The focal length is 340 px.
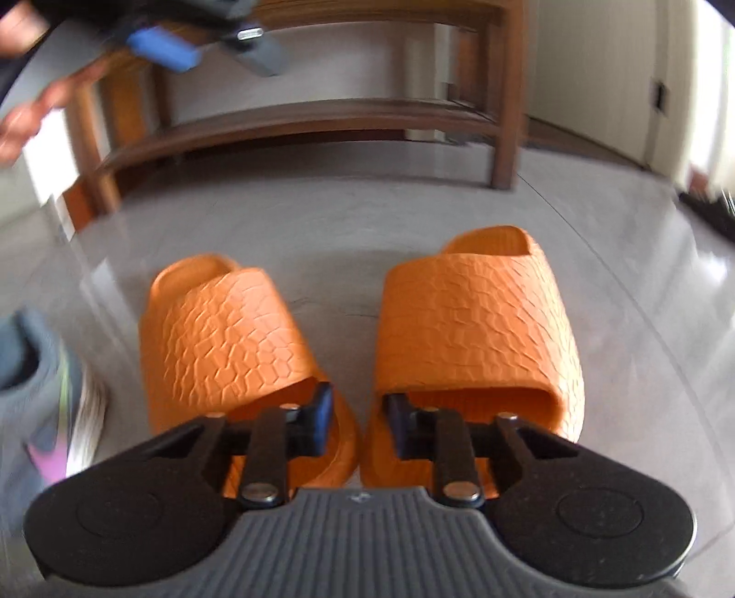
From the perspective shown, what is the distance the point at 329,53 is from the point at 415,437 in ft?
2.46

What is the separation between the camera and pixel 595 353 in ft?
0.71

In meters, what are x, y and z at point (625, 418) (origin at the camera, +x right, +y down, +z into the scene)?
(0.174, 0.073, 0.171)

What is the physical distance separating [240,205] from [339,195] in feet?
0.43

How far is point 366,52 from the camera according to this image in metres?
0.56

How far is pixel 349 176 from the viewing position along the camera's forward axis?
1.566 ft

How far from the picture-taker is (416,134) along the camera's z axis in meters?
0.65

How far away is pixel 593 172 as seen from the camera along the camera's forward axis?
58.8 centimetres

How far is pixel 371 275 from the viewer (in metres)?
0.29

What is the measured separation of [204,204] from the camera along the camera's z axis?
42.8 centimetres

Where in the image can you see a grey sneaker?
(36,376)

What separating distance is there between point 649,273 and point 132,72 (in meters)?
0.92

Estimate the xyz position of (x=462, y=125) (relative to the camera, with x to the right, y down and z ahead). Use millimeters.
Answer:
(131, -247, 400)

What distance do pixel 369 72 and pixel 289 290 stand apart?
1.910 feet

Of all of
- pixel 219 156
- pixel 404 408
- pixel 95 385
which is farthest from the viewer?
pixel 219 156

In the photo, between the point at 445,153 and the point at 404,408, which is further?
the point at 445,153

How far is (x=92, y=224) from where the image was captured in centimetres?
43.0

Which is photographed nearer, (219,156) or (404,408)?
(404,408)
